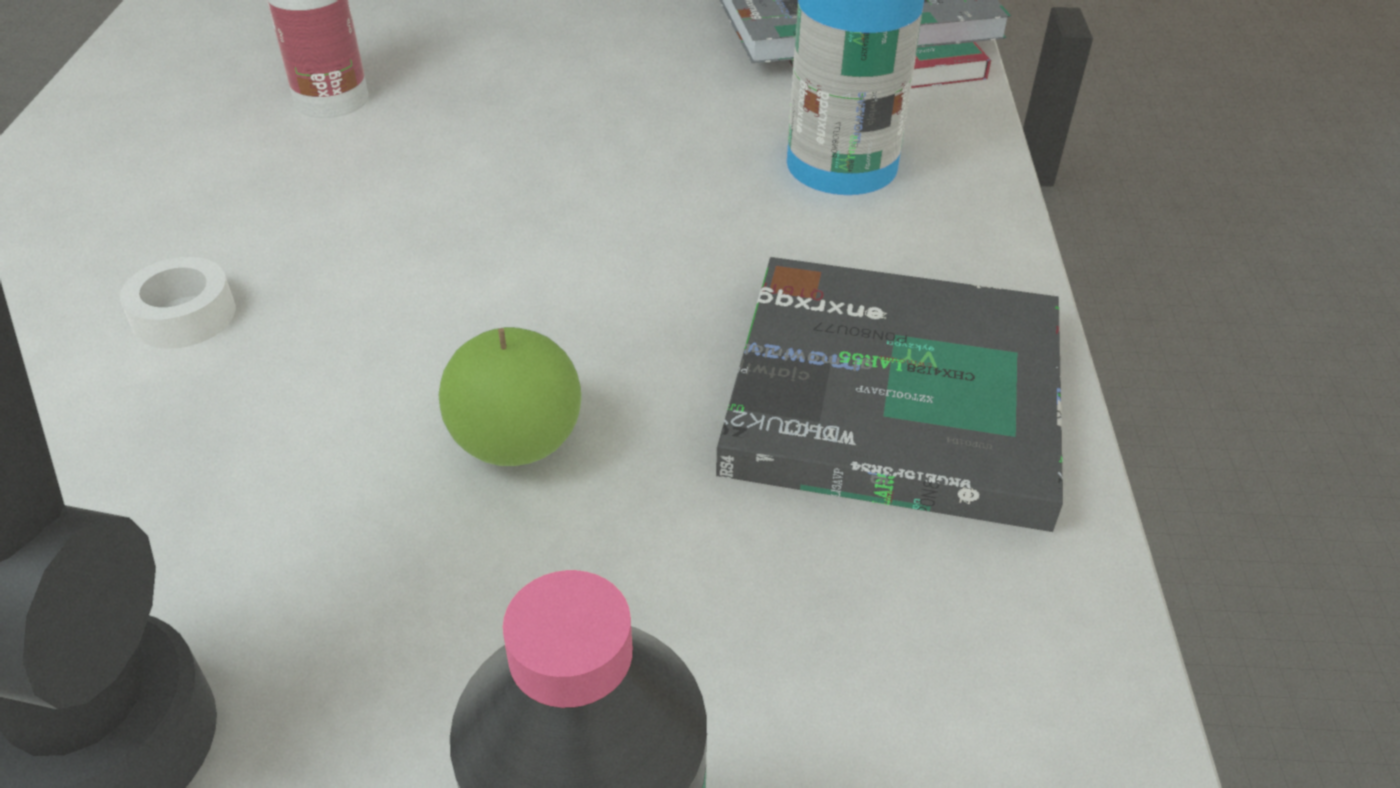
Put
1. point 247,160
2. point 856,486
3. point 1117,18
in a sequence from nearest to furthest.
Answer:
point 856,486 < point 247,160 < point 1117,18

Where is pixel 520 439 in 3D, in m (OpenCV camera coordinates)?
(-0.075, 0.019, 0.482)

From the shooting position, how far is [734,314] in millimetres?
592

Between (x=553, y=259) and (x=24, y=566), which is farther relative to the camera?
(x=553, y=259)

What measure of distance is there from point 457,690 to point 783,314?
0.782 ft

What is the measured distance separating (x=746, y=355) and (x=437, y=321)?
164mm

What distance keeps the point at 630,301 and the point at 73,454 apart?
27.0 cm

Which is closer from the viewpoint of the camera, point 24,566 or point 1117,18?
point 24,566

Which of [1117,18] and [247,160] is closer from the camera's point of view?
[247,160]

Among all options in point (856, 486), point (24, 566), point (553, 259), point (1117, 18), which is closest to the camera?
point (24, 566)

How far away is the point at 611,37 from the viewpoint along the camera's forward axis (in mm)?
809

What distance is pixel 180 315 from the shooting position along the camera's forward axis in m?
0.56

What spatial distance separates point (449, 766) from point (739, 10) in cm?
54.6

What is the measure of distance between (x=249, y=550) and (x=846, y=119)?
1.251 feet

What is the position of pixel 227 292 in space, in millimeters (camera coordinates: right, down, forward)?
(-239, -51, 579)

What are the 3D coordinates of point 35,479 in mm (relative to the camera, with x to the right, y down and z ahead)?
(-188, 24, 323)

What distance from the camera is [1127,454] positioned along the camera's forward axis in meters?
1.57

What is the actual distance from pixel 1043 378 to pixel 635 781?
12.66 inches

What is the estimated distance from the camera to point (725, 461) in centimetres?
50.2

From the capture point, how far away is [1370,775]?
123.6 cm

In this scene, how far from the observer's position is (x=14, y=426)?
1.023 ft

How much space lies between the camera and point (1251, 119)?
7.286 ft

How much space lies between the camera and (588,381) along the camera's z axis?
0.56 meters
